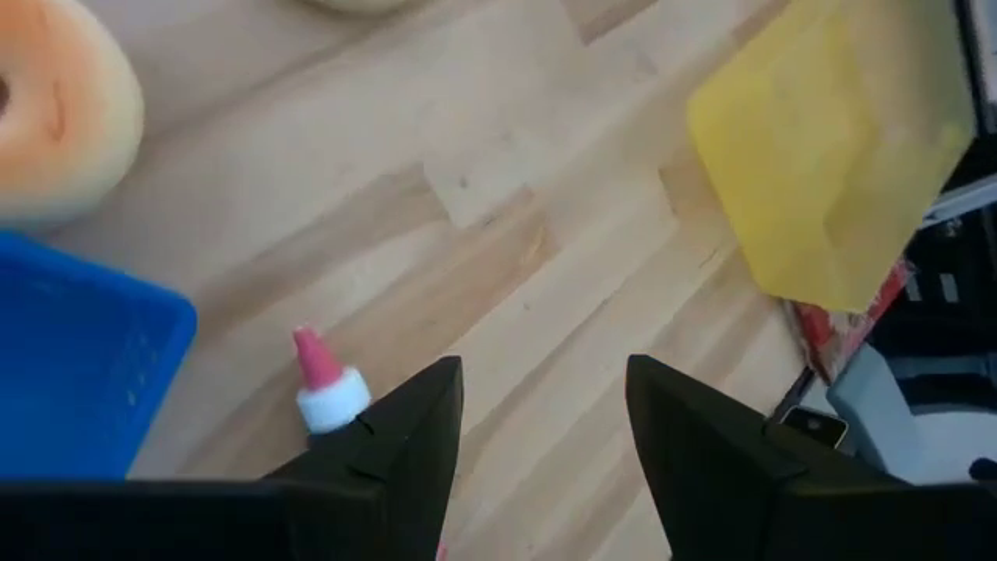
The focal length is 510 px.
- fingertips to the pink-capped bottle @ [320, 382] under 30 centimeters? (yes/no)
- yes
